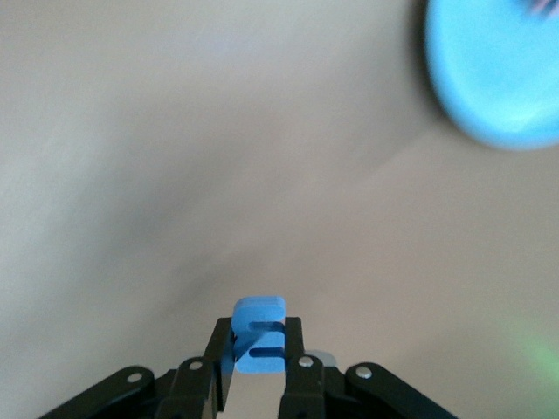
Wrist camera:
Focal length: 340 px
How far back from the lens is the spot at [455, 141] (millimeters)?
Roughly 280 millimeters.
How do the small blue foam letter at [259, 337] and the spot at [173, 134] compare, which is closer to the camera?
It looks like the small blue foam letter at [259, 337] is nearer.
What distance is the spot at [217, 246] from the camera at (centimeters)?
Somewhere near 29.3 centimeters.
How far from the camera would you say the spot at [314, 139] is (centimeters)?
26.5 centimeters from the camera.
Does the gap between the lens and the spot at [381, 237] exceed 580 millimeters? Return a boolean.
false
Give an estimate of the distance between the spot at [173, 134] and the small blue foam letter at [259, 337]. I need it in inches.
It comes to 6.7 inches.
